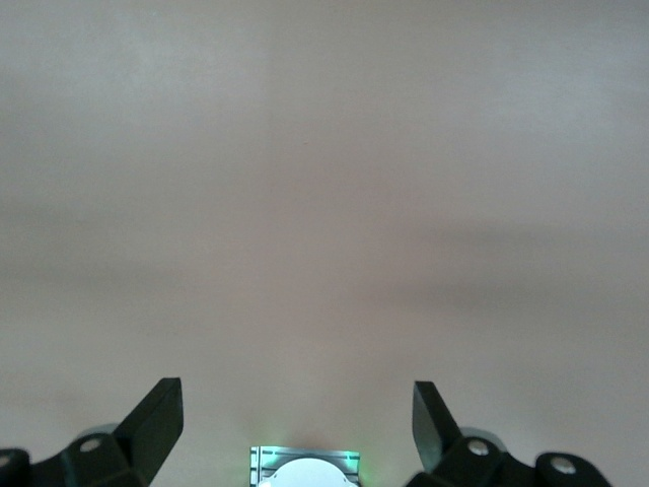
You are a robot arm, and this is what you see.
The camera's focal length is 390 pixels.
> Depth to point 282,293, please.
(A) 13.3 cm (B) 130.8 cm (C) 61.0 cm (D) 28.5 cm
(C)
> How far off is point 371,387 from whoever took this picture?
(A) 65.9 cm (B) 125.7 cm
(A)
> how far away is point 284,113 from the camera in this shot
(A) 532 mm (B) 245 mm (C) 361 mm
(A)
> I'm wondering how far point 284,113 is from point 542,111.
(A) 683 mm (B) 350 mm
(B)
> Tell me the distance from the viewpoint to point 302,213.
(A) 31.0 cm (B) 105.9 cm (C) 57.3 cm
(C)
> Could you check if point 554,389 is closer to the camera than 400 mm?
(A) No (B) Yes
(A)
